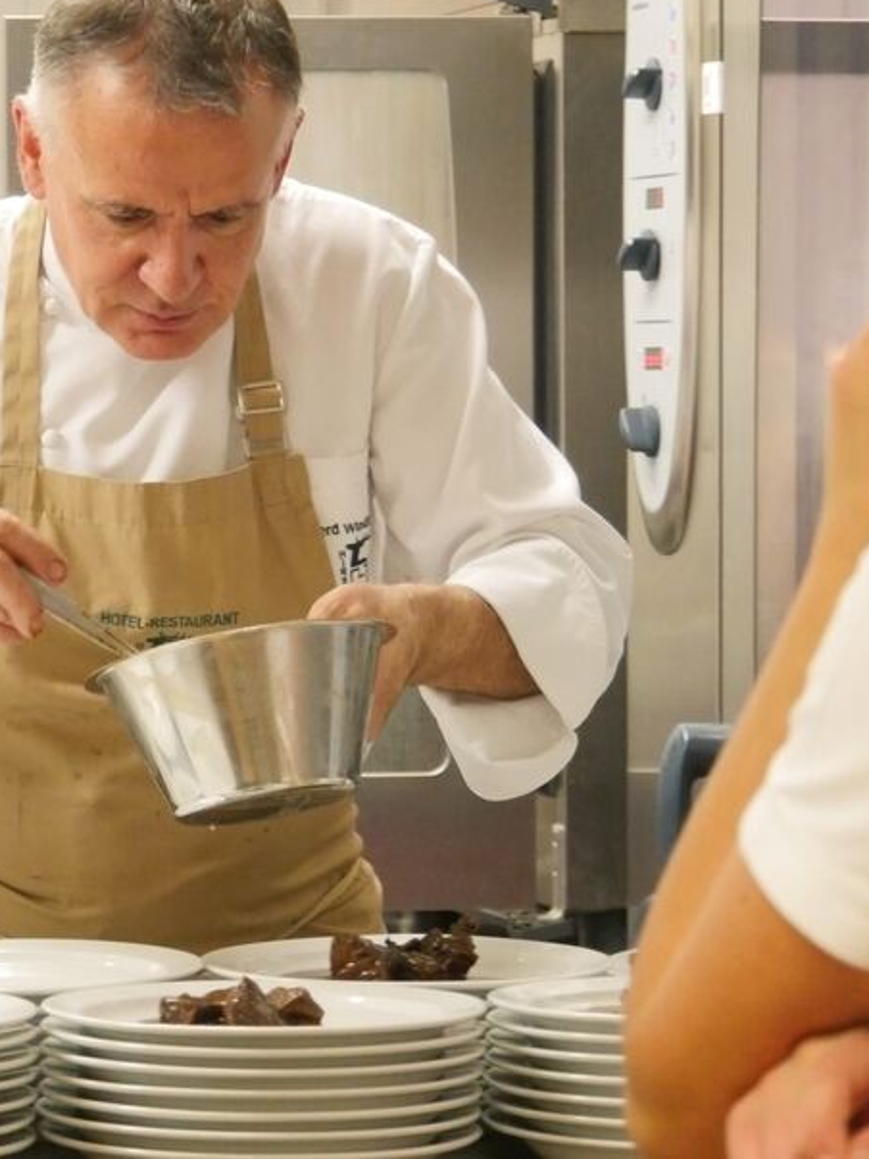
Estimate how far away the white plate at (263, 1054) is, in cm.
184.6
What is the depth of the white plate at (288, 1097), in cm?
184.7
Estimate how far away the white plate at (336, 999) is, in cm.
192.3
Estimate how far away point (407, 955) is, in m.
2.067
